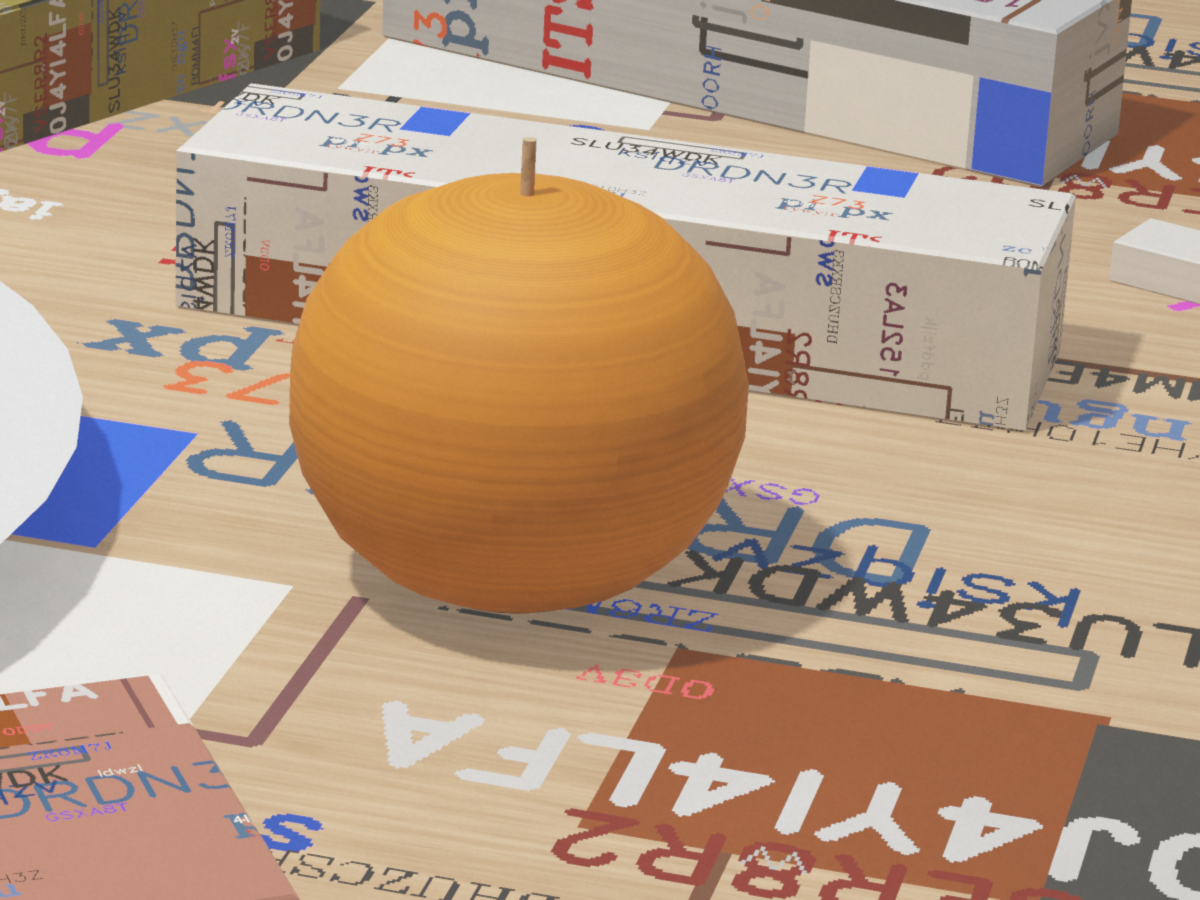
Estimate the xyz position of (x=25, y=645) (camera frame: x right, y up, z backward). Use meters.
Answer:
(-0.101, -0.034, -0.715)

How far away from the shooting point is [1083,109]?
3.172 feet

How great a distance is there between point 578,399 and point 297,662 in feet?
0.232

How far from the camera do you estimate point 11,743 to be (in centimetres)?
61.9

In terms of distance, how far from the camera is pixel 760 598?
0.746 meters

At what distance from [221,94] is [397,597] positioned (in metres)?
0.279

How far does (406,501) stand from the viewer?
0.701 meters

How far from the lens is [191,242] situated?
85.4cm

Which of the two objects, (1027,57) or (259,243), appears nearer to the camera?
(259,243)

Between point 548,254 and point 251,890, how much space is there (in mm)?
158

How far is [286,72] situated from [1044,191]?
0.236m

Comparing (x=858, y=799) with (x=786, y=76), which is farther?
(x=786, y=76)

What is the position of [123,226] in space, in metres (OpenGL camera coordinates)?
(-0.106, 0.050, -0.904)

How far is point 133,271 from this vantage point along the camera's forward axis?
0.880m

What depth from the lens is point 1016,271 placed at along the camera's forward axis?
0.809 meters

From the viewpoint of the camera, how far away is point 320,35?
1034 mm

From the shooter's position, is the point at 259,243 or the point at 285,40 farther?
the point at 285,40
